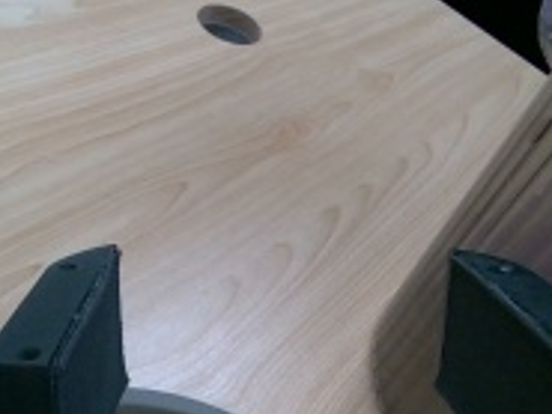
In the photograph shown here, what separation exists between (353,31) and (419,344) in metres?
0.34

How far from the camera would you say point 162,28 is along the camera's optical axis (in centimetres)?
45.4

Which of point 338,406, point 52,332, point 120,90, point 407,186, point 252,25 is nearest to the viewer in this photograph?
point 52,332

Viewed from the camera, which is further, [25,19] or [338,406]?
[25,19]

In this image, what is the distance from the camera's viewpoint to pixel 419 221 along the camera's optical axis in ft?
1.33

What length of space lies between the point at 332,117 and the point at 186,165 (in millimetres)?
126

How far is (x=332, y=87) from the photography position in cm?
47.6

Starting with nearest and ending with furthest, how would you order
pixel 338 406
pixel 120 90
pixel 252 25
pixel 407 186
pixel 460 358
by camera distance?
pixel 460 358 → pixel 338 406 → pixel 120 90 → pixel 407 186 → pixel 252 25

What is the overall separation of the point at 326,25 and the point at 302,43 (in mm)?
44

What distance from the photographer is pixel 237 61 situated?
456 mm

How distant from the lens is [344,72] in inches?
19.48

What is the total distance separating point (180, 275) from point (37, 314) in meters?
0.24

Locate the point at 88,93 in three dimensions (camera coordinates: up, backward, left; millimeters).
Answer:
(66, -380, 111)

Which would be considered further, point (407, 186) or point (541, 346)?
point (407, 186)

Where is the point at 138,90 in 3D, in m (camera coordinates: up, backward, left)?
(0.071, -0.398, 0.085)

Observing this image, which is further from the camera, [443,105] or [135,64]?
[443,105]

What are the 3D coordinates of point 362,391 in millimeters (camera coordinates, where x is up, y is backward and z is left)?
(-87, -303, -40)

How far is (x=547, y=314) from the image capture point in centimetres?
8.5

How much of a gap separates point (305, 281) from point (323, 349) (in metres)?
0.04

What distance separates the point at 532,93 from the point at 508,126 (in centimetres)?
7.0

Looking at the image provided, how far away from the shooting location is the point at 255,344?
0.30m

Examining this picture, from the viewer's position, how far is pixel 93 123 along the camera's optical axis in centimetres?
36.5

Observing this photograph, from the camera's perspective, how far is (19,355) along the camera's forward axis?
67 millimetres
